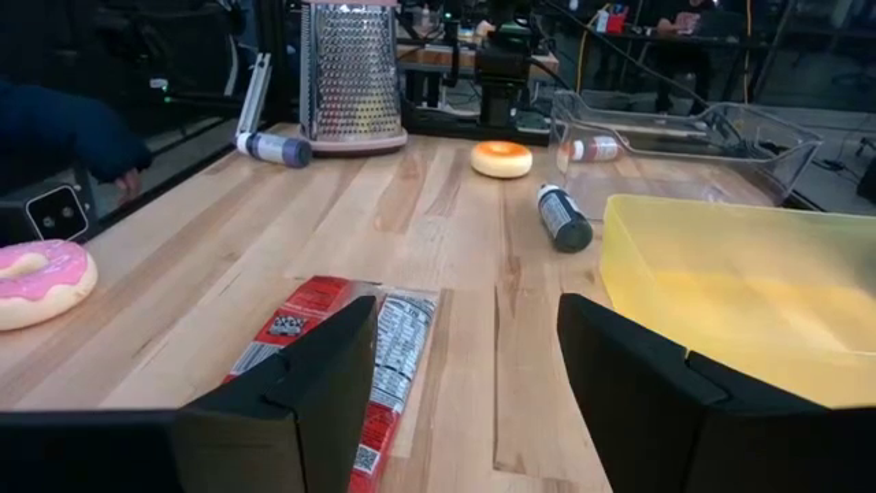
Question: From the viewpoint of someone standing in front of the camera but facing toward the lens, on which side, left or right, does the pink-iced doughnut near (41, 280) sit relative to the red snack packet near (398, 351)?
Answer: Right.

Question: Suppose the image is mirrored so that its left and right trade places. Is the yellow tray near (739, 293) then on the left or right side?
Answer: Left.

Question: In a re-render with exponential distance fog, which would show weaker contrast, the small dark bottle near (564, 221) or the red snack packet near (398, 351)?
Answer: The small dark bottle.

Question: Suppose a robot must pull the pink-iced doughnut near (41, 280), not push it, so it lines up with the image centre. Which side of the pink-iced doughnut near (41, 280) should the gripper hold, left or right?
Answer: Right.

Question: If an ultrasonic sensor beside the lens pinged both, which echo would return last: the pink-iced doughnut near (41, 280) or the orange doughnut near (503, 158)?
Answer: The orange doughnut.

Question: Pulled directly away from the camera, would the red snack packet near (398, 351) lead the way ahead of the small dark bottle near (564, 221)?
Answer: No.

